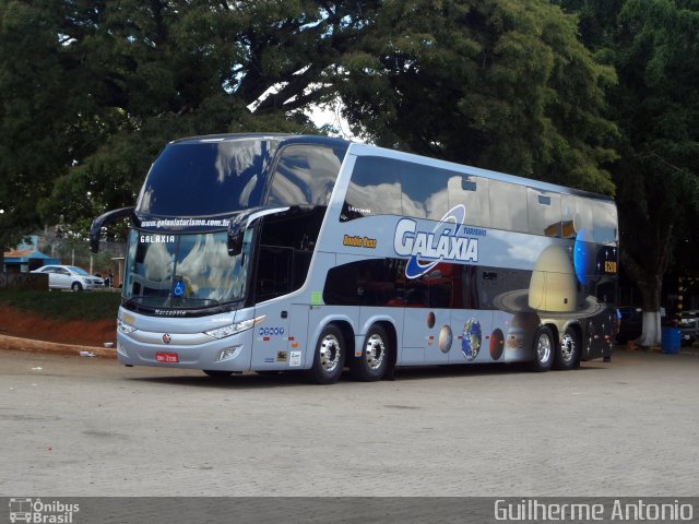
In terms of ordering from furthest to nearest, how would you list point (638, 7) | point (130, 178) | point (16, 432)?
1. point (638, 7)
2. point (130, 178)
3. point (16, 432)

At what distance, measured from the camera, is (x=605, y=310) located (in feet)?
95.5

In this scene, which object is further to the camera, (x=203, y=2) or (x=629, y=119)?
(x=629, y=119)

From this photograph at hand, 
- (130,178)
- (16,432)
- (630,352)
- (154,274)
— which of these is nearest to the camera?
(16,432)

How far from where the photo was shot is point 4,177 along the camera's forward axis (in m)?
28.7

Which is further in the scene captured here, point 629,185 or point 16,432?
point 629,185

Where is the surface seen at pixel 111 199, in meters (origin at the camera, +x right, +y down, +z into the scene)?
(-6.15, -1.63, 28.80)

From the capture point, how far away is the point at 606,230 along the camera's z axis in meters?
29.0

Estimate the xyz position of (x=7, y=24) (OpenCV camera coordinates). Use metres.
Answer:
(-7.91, -5.49, 25.67)

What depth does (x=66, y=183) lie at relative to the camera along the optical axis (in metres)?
25.8

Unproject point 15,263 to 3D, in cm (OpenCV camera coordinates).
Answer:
(-2340, 11, 7794)

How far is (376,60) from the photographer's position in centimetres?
2623

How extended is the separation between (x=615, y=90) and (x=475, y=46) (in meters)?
9.59

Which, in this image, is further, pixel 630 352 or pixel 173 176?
pixel 630 352

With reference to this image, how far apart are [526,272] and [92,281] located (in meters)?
47.6

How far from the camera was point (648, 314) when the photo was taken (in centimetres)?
4038

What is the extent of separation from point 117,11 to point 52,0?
5.51 ft

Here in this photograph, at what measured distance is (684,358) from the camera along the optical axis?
114 feet

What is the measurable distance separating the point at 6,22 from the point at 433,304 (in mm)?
11995

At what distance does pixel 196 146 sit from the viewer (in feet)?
62.8

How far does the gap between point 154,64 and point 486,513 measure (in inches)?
766

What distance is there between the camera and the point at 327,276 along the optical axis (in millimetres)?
19625

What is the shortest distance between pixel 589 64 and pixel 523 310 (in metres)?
8.23
